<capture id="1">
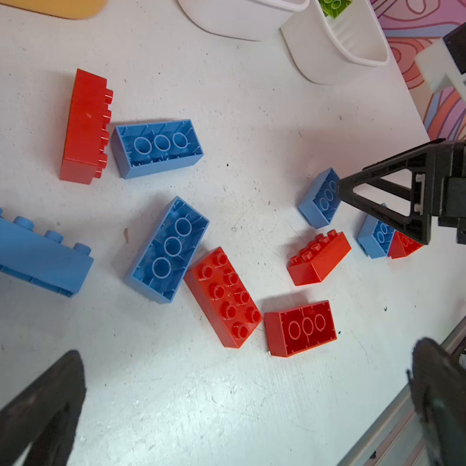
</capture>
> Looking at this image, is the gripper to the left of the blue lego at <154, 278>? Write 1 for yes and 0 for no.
0
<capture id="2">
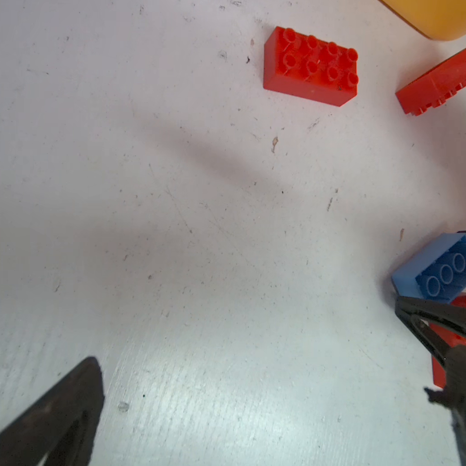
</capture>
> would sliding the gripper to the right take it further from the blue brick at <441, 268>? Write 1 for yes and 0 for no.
0
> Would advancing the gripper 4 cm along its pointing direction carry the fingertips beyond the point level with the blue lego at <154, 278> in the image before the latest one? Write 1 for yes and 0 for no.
0
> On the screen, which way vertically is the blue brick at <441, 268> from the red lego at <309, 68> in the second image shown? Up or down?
Down
